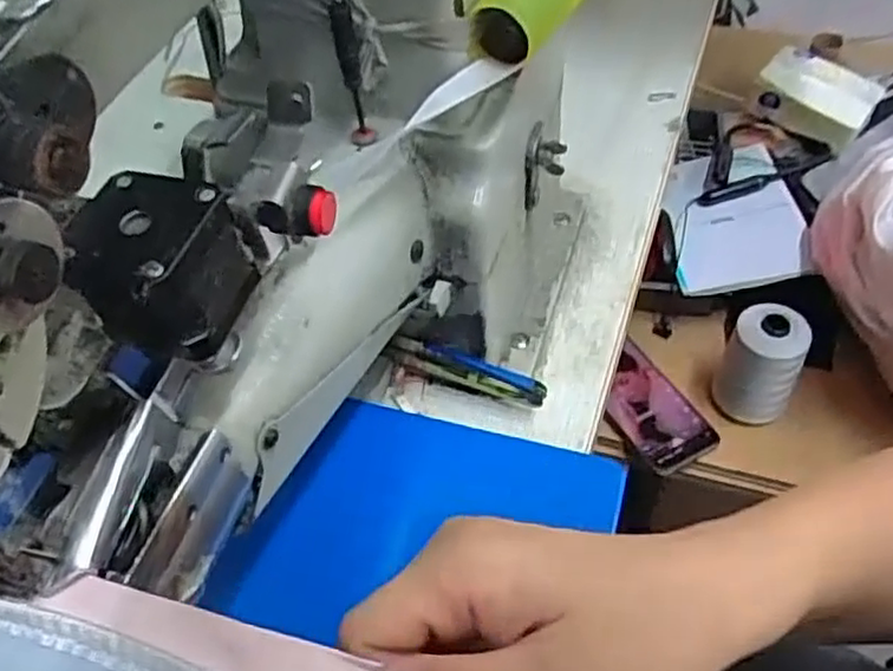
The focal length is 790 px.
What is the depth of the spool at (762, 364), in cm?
74.1
